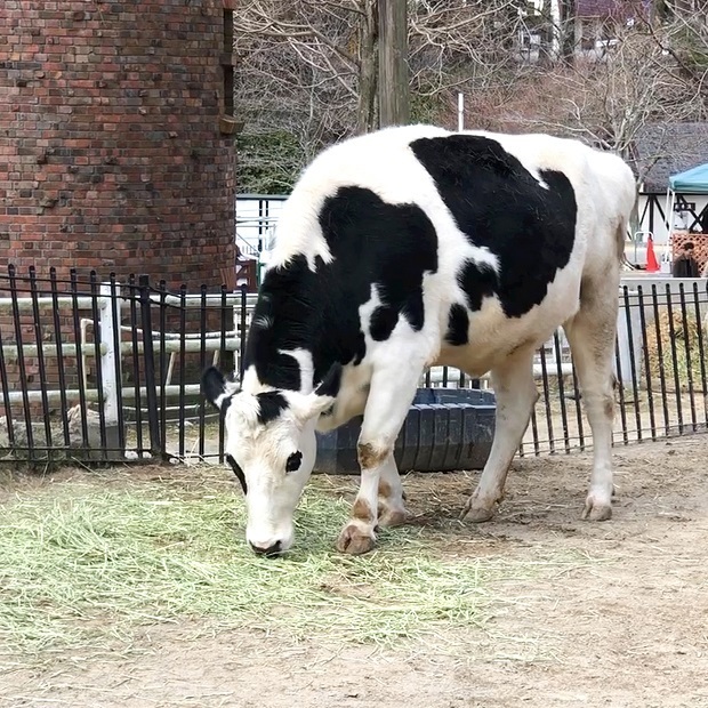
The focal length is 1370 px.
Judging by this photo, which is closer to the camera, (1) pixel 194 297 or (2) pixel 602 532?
(2) pixel 602 532

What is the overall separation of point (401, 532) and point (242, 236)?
23330mm

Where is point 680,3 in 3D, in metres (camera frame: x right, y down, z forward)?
(9.36, -10.05, 39.44)

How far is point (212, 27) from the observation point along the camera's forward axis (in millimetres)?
14172

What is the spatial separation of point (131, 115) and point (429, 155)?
6.41m

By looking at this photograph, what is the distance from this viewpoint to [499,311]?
26.2 feet

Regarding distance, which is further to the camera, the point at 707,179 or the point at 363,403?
the point at 707,179

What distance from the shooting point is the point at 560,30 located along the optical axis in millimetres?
40312

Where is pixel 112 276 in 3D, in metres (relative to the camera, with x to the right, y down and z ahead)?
(-1.86, -0.59, 10.59)

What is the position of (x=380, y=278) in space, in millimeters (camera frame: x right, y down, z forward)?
(146, -412, 7449)

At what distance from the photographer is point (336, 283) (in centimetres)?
740

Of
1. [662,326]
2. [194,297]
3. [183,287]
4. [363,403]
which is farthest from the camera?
[662,326]

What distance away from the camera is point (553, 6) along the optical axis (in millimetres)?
41812

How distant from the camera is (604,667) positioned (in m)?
5.66

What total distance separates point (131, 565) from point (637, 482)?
420 centimetres

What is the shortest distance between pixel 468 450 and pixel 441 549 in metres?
2.43

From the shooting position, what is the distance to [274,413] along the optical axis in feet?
22.7

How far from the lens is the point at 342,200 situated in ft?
24.9

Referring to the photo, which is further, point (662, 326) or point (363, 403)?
point (662, 326)

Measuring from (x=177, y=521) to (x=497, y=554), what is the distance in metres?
1.92

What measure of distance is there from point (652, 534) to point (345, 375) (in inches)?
83.5

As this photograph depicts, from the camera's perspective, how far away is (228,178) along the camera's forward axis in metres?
14.9

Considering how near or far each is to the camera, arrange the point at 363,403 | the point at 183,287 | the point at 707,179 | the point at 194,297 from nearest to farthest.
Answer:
1. the point at 363,403
2. the point at 183,287
3. the point at 194,297
4. the point at 707,179
